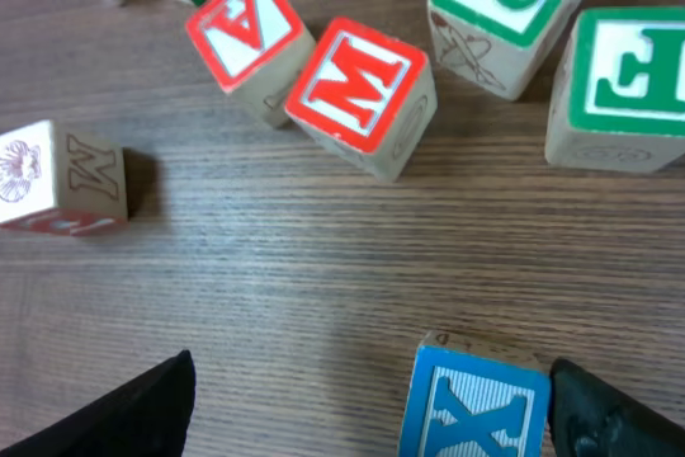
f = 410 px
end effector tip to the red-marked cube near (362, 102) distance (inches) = 2.7
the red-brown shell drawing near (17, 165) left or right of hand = left
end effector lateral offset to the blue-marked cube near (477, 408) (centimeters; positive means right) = +2.4
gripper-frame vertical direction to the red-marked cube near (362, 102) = up
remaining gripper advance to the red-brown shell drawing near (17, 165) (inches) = 2.3
